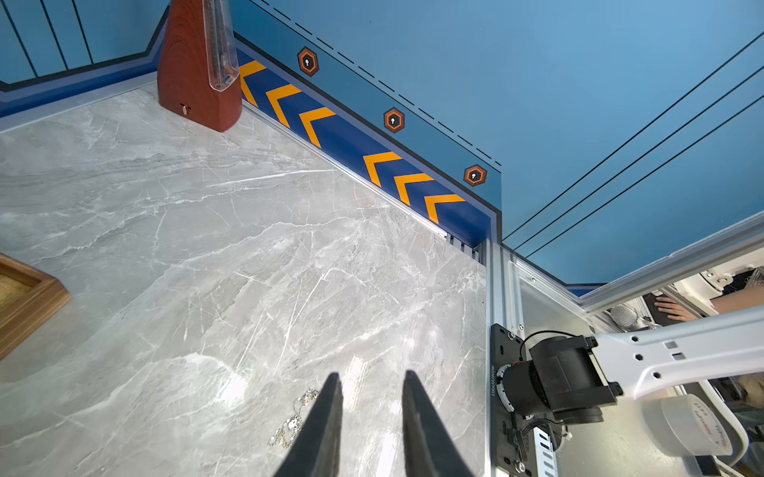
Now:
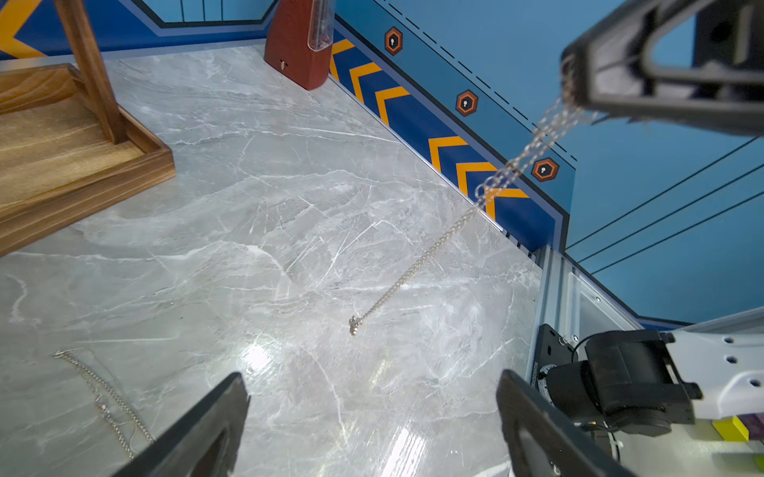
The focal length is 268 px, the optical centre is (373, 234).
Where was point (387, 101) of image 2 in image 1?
[314, 123]
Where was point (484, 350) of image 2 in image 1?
[447, 373]
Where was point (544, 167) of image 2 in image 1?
[474, 173]
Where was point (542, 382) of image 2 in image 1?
[500, 386]
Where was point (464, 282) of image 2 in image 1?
[419, 308]
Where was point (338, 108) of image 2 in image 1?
[260, 146]
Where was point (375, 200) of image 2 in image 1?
[319, 247]
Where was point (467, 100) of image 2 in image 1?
[394, 118]
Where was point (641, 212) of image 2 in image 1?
[558, 203]
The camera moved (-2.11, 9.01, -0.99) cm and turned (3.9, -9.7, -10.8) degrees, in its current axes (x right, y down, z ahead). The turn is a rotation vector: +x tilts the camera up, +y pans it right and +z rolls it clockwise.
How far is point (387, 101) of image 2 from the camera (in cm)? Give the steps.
In image 1: (314, 123)
Lens distortion: small, but non-square pixels can throw off triangulation
Depth by eye ≈ 62.3 cm
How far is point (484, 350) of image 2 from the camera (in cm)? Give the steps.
In image 1: (447, 373)
Lens distortion: small, but non-square pixels can throw off triangulation
Depth by eye ≈ 36.5 cm
